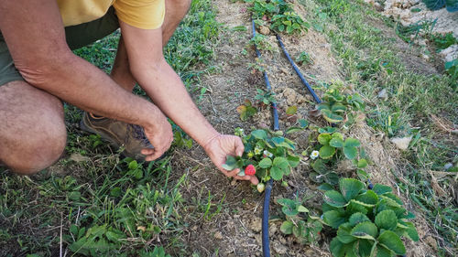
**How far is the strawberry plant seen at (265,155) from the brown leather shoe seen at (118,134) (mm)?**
Around 497mm, point to point.

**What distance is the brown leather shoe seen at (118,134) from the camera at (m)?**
I'd estimate 1.477m.

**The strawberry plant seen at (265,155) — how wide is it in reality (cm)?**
Around 22.1cm across.

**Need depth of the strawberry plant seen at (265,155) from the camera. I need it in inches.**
That's 53.7in.

